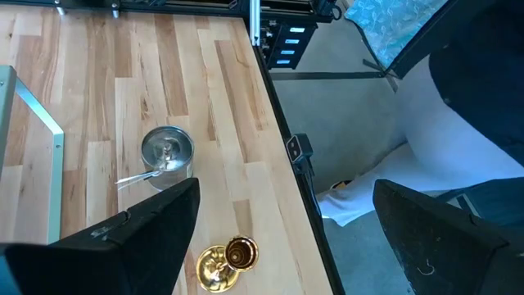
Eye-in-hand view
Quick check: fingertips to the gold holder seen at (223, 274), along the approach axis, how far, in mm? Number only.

223

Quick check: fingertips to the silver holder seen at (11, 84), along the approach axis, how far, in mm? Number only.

230

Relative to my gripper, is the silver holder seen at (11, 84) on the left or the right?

left

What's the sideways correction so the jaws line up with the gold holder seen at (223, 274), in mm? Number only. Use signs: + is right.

-74

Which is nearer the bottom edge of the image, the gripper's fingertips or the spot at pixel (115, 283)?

the spot at pixel (115, 283)

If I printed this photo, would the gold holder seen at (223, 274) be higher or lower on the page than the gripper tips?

lower

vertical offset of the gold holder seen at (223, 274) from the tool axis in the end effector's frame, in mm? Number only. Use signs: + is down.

266

